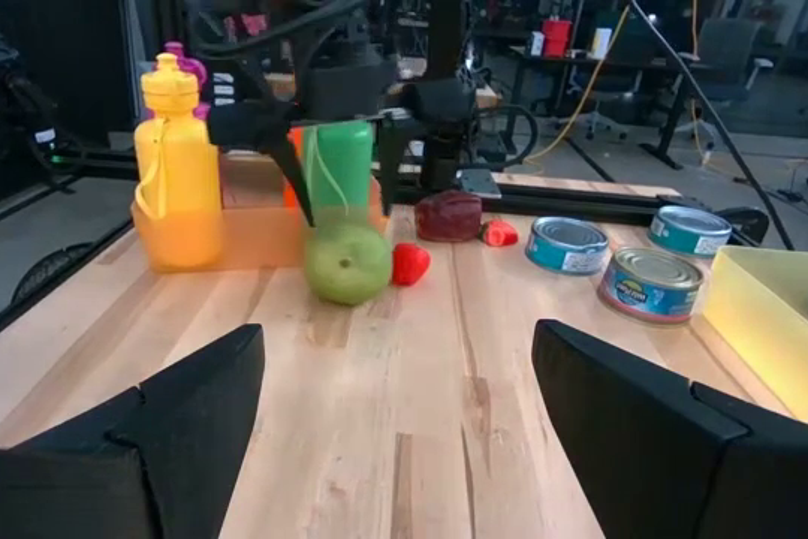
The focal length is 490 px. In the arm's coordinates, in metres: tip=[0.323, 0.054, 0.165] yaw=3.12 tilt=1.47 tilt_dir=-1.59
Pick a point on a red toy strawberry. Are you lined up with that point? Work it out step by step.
Red toy strawberry: at (412, 256)
Where the gripper would land if lowered vertically: below the image
Offset right in the image ≈ 0.037 m
Offset up in the image ≈ 0.344 m
Image right, in the arm's axes = (cos(yaw), sin(yaw)) = (cos(3.12), sin(3.12)) = (-1.000, 0.022)
Image up, in the arm's axes = (-sin(yaw), cos(yaw)) = (-0.022, -1.000)
Move = offset right × image right + offset up × image up = 0.037 × (-1.000, 0.022) + 0.344 × (-0.022, -1.000) = (-0.045, -0.343) m
New position = tip + move = (0.323, 0.054) + (-0.045, -0.343) = (0.278, -0.289) m
Length of the move = √((-0.045)² + (-0.343)²) = 0.346 m
Lined up (within 0.02 m)? 0.346 ≥ 0.02, so no
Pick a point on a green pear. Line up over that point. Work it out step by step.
Green pear: at (347, 256)
Where the gripper would land if lowered vertically: below the image
Offset right in the image ≈ -0.024 m
Offset up in the image ≈ 0.284 m
Image right, in the arm's axes = (cos(yaw), sin(yaw)) = (cos(3.12), sin(3.12)) = (-1.000, 0.022)
Image up, in the arm's axes = (-sin(yaw), cos(yaw)) = (-0.022, -1.000)
Move = offset right × image right + offset up × image up = -0.024 × (-1.000, 0.022) + 0.284 × (-0.022, -1.000) = (0.018, -0.285) m
New position = tip + move = (0.323, 0.054) + (0.018, -0.285) = (0.341, -0.231) m
Length of the move = √(0.018² + (-0.285)²) = 0.286 m
Lined up before moving (within 0.02 m)? 0.286 ≥ 0.02, so no
